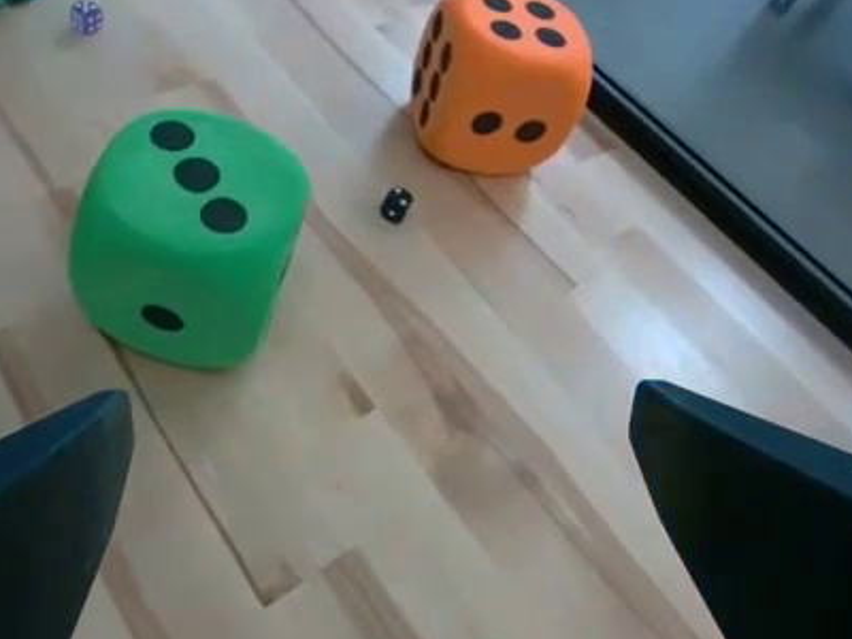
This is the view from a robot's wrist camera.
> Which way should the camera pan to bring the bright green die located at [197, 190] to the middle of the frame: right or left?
Left
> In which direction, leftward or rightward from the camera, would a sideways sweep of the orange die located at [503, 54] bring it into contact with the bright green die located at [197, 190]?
Leftward
